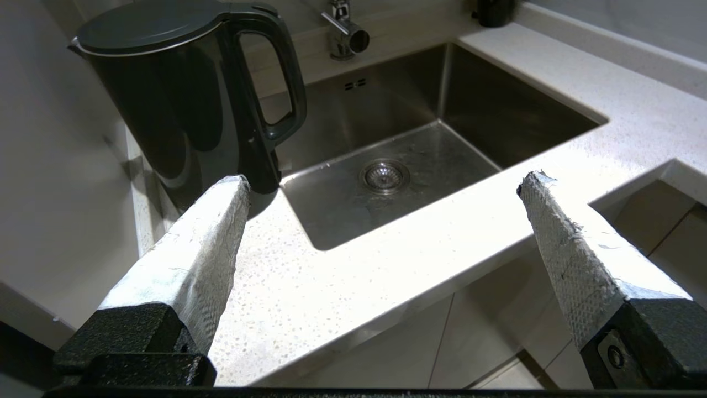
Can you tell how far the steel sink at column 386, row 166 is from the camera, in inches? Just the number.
33.3
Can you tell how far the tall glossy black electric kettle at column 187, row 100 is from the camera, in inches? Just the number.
13.1
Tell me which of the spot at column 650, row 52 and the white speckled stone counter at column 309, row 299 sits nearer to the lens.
white speckled stone counter at column 309, row 299
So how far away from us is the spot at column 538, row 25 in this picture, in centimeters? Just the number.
78.4
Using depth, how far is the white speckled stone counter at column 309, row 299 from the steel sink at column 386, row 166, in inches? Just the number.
20.6
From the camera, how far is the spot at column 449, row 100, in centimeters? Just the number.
88.9
